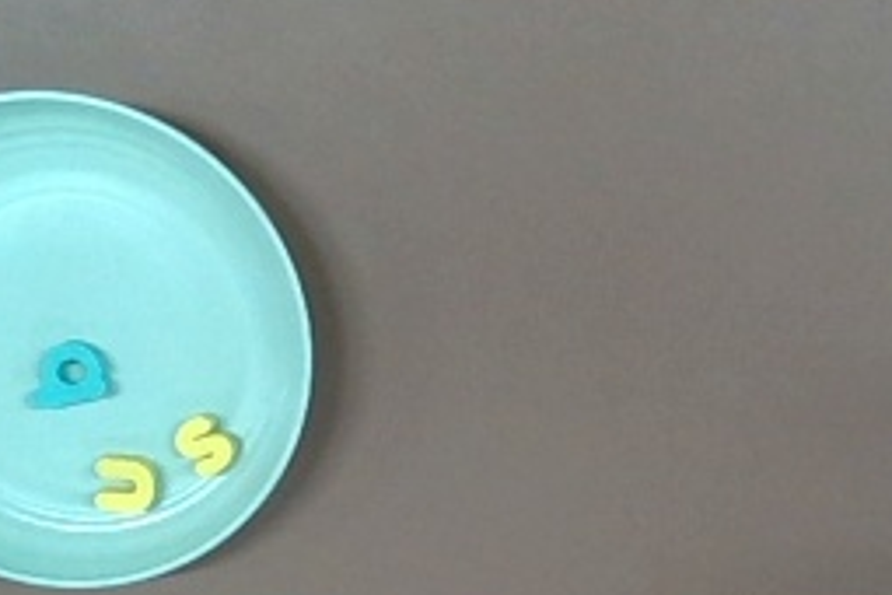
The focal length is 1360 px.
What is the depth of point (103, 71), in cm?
53.2
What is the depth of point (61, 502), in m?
0.567
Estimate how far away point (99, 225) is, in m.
0.539
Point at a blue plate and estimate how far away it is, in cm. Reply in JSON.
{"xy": [33, 232], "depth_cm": 54.0}
